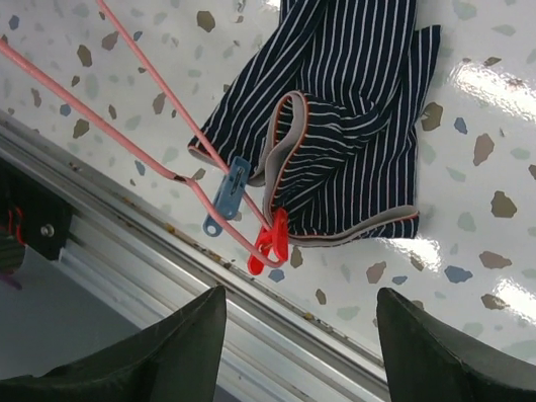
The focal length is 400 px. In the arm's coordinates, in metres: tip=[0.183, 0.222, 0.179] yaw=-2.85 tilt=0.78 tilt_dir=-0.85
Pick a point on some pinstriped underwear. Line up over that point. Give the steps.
Pinstriped underwear: pixel (322, 110)
Spot straight below the gripper: (383, 237)
Error right in the picture ≈ -0.034 m
Error up in the picture ≈ 0.084 m
Picture right, in the arm's axes = (cos(yaw), sin(yaw)) = (cos(-2.85), sin(-2.85)) = (-0.958, -0.287)
Picture up, in the arm's axes = (-sin(yaw), cos(yaw)) = (0.287, -0.958)
Move = error right × picture right + error up × picture up = -0.034 × (-0.958, -0.287) + 0.084 × (0.287, -0.958) = (0.057, -0.071) m
Target = tip + move = (0.183, 0.222) + (0.057, -0.071) = (0.240, 0.151) m
Length of the move = √(0.057² + (-0.071)²) = 0.091 m
Lined up before the move (within 0.02 m)? 0.091 ≥ 0.02, so no
